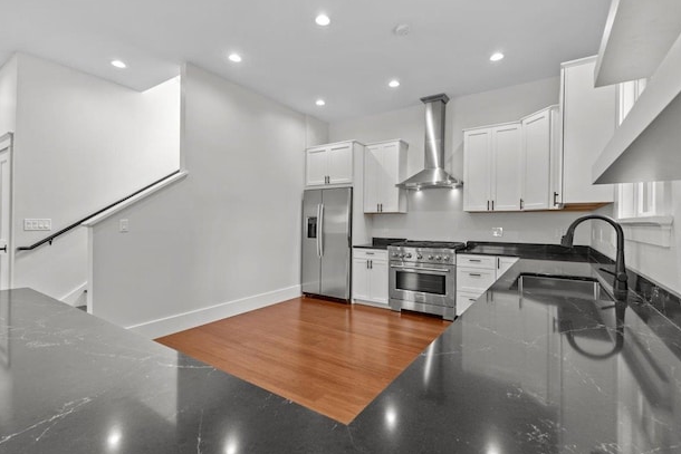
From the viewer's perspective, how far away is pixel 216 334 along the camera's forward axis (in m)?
3.39

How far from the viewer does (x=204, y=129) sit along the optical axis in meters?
3.70

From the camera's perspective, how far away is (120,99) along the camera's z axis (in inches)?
158

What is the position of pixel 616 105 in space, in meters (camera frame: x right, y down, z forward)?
(2.32, -1.02, 2.60)

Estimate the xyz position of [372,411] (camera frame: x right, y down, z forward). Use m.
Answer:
(0.05, 0.29, 0.50)

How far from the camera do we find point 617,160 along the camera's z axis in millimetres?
752

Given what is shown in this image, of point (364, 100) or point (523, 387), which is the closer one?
point (523, 387)

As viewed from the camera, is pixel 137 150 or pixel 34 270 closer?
pixel 34 270

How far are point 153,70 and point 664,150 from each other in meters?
4.47

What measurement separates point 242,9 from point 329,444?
3163 millimetres

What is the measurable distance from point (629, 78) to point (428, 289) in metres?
3.21

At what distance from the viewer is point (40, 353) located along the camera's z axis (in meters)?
0.79

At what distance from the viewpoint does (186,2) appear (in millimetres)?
2570

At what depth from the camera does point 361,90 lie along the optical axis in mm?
4233

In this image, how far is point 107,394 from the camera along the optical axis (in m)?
0.59

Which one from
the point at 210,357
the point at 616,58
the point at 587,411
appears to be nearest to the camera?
the point at 587,411

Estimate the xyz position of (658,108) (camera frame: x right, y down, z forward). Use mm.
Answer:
(455, -169, 443)

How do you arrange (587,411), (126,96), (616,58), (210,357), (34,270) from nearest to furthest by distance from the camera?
1. (587,411)
2. (616,58)
3. (210,357)
4. (34,270)
5. (126,96)

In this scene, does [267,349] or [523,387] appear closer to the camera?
[523,387]

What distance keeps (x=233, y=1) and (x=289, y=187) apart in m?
2.59

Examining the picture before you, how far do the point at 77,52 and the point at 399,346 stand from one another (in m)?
4.40

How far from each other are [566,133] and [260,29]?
2.98m

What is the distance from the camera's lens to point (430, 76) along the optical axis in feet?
12.4
